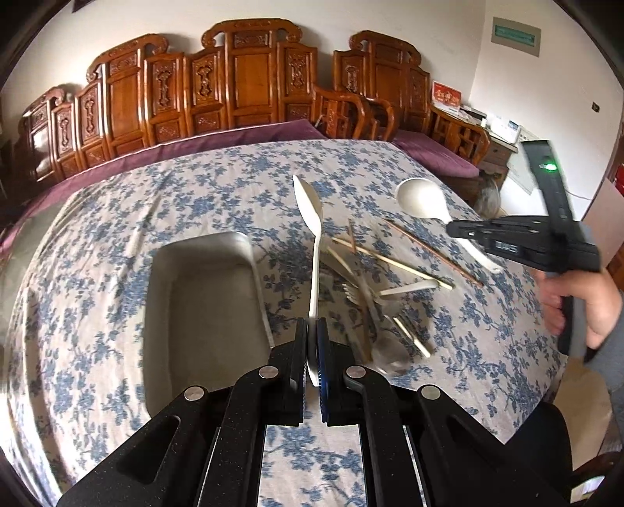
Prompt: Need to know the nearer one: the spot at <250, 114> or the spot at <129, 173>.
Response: spot at <129, 173>

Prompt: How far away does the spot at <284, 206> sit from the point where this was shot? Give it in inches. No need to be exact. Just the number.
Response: 16

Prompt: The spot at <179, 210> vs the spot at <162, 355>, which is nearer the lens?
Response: spot at <162, 355>

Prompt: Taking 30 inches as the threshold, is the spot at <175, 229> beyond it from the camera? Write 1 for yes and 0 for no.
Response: 0

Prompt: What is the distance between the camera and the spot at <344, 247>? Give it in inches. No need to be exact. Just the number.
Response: 14

